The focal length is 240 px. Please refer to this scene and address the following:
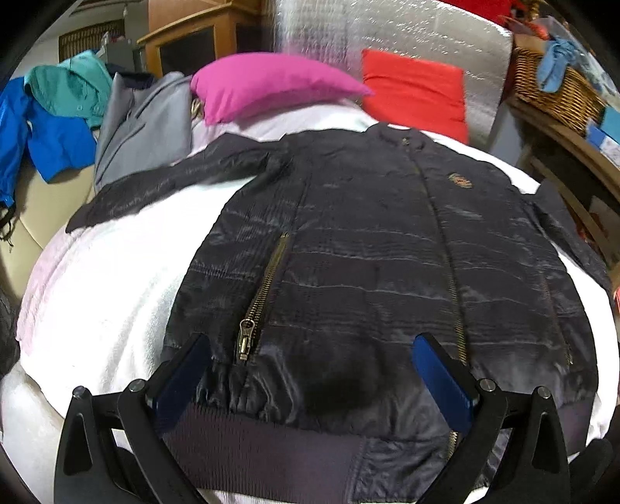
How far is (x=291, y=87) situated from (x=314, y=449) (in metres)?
0.56

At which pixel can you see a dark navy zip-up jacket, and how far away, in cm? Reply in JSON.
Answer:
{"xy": [368, 240], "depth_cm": 23.0}

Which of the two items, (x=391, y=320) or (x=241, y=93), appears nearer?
(x=391, y=320)

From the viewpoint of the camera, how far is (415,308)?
6.95 inches

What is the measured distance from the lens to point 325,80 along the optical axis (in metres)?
0.41

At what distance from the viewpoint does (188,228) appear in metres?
0.27

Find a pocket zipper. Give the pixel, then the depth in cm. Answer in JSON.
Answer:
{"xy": [256, 306], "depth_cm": 18.3}

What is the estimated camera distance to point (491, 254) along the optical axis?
0.705ft

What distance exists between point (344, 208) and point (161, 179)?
0.30 metres

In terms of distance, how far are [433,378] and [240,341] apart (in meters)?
0.13

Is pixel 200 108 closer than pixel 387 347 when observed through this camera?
No

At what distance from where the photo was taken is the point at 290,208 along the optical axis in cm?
27.0

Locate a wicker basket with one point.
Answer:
[576, 100]

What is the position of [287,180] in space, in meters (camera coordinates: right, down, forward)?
(-0.031, -0.115, 0.304)

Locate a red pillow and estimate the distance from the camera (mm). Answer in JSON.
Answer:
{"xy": [415, 93], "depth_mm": 601}

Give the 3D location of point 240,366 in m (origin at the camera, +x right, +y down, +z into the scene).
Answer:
(-0.048, 0.070, 0.149)

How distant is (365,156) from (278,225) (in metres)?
0.23

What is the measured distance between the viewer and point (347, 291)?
0.624 ft

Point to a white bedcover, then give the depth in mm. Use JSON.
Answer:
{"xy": [116, 295], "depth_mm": 209}

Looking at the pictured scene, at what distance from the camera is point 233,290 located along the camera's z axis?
194mm

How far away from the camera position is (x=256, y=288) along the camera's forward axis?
198 millimetres

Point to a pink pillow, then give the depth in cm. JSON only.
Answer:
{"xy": [267, 89], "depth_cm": 37.7}
